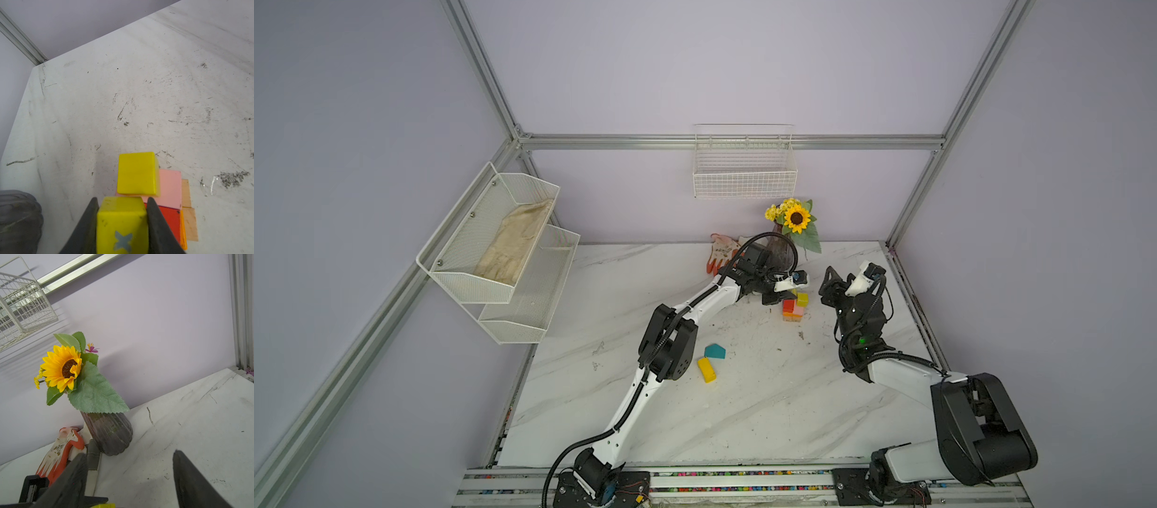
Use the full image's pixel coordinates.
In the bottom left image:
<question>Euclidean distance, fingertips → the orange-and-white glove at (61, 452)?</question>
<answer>about 39.7 centimetres</answer>
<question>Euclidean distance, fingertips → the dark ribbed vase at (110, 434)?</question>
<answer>about 25.5 centimetres</answer>
